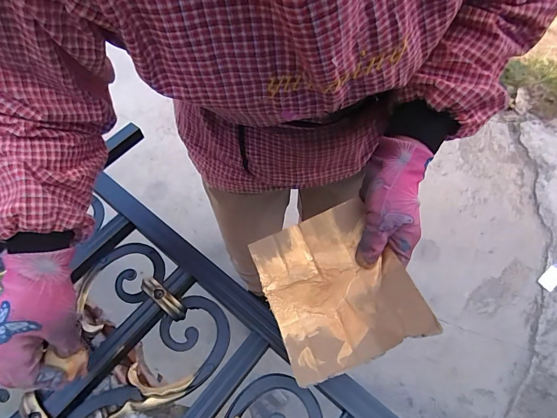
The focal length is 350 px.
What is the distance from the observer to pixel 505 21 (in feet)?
1.037

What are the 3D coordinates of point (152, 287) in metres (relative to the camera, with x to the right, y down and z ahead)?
(-0.164, 0.103, 0.449)

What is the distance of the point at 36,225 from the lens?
0.310 m

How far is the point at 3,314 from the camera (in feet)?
0.984

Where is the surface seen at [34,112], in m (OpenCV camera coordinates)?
(-0.224, -0.088, 0.312)

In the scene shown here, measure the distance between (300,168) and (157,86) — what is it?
22.2 cm

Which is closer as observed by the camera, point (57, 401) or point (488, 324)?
point (57, 401)

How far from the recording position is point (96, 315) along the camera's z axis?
473mm

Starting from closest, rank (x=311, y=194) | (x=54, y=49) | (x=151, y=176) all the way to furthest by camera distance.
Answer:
(x=54, y=49)
(x=311, y=194)
(x=151, y=176)

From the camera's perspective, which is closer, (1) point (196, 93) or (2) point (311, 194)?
(1) point (196, 93)

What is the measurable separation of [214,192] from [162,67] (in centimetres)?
33.9

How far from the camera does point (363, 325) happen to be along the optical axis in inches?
13.40

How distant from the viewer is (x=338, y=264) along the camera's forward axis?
372 mm

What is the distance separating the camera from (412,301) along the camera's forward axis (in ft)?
1.075

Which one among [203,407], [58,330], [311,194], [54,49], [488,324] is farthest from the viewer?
[488,324]

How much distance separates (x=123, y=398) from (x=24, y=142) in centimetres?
30.3

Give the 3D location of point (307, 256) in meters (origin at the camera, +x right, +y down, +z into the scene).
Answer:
(0.031, 0.052, 0.379)

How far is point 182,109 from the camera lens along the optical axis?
18.42 inches

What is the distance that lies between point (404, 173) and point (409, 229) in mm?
56

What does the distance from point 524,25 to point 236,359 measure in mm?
450

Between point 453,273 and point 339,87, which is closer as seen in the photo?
point 339,87

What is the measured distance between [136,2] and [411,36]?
20.2 cm

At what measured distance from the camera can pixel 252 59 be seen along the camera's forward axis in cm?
26.9
